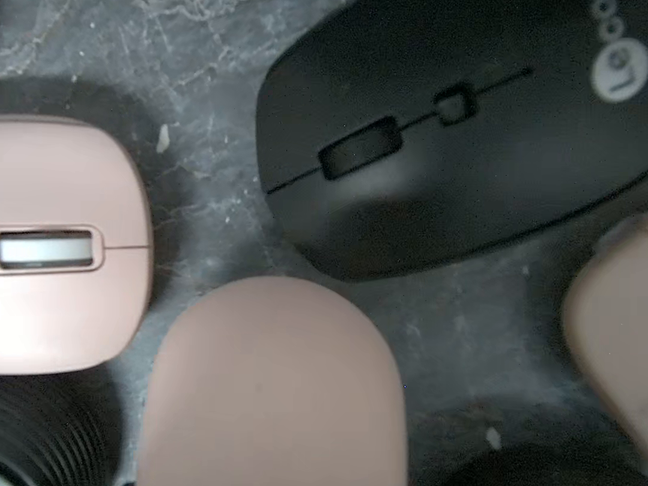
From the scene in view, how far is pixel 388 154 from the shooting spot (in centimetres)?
8.7

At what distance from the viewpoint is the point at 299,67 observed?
3.61 inches

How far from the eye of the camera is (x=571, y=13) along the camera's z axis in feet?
0.263

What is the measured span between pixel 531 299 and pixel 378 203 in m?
0.054

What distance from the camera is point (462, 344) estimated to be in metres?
0.113

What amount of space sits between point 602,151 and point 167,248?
0.100 meters

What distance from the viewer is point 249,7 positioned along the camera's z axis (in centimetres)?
10.8

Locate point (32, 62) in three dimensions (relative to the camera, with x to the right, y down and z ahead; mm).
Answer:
(-82, -48, 107)

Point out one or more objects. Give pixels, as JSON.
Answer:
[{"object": "pale pink oval mouse", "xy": [270, 399]}]

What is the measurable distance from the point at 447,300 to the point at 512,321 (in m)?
0.018

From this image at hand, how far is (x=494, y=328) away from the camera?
0.113m

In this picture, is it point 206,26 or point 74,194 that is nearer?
point 74,194

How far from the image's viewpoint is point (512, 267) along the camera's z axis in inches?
4.43

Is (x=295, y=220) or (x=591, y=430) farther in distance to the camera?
(x=591, y=430)

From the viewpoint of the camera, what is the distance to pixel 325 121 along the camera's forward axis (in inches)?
3.53

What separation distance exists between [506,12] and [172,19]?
3.15 inches

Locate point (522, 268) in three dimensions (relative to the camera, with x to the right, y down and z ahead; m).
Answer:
(0.050, 0.007, 0.113)
